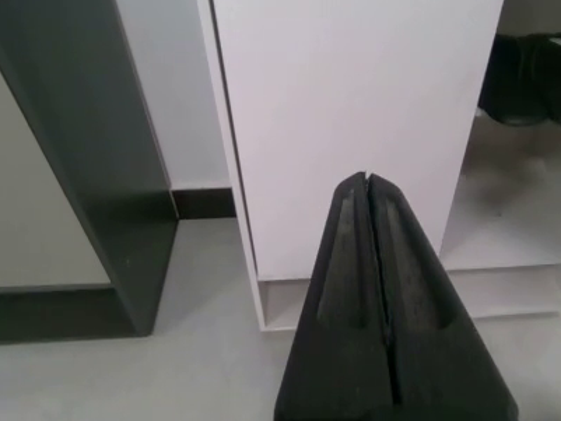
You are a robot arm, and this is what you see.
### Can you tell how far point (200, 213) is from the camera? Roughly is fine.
84 cm

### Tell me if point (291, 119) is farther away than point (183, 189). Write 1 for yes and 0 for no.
0

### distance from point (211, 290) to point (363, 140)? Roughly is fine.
39 cm

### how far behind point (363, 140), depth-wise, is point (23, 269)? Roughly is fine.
13 cm

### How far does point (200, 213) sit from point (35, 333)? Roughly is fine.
31 cm

